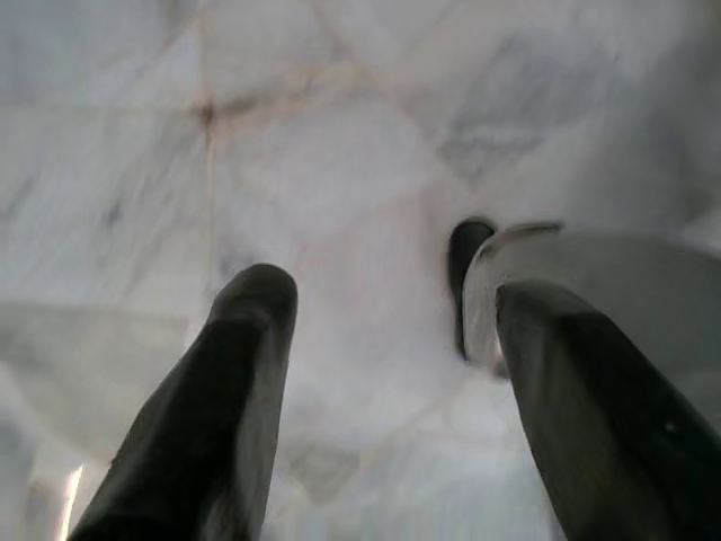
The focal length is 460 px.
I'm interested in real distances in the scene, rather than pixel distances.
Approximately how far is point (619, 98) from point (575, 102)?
0.180 feet

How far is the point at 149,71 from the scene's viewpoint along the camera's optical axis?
667 millimetres

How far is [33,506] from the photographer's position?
2.387ft

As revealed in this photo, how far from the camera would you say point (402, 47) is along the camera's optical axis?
0.612 meters

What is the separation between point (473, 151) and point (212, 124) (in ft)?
1.213

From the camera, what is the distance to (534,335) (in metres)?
0.083

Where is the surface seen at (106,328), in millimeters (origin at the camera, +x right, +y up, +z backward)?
(-392, -89, -690)

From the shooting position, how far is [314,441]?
25.52 inches

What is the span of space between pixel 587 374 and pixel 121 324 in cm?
74.0

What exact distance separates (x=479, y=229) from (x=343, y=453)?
1.193ft

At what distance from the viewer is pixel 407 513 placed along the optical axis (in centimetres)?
63.5

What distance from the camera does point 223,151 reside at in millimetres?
649

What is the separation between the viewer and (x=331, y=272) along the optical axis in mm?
635

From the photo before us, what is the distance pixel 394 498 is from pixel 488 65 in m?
0.604

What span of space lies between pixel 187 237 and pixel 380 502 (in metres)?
0.468

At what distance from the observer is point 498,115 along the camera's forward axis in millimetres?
604

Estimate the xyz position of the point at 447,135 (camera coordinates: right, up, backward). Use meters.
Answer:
(0.112, 0.181, -0.612)

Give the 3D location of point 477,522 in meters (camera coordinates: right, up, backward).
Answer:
(0.155, -0.347, -0.624)
